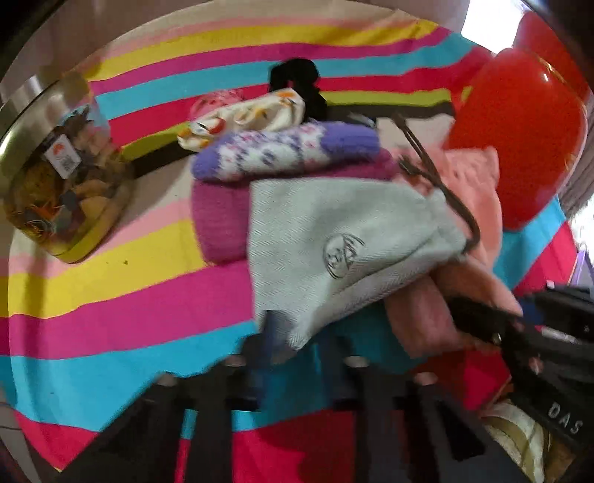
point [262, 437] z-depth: 10.0 centimetres.
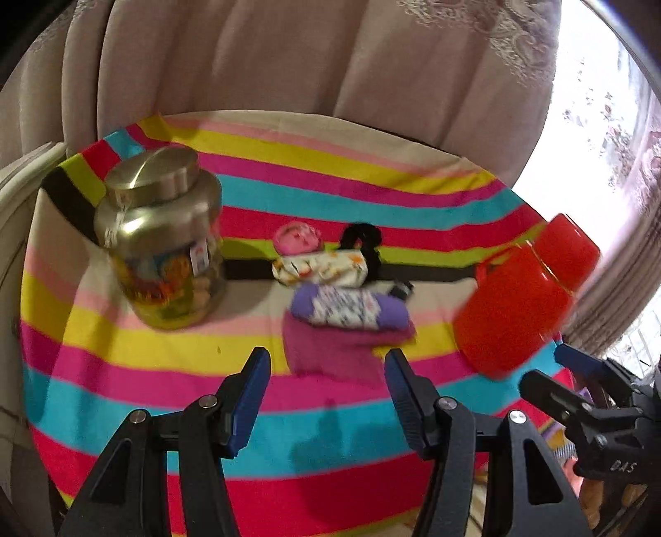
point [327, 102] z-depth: 42.2 centimetres.
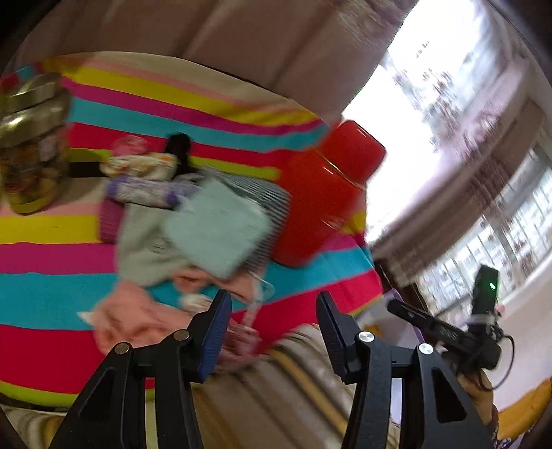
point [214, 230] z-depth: 22.2 centimetres.
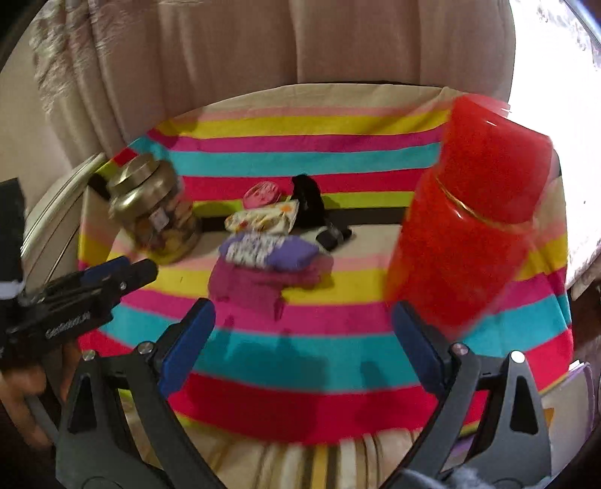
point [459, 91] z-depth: 35.1 centimetres.
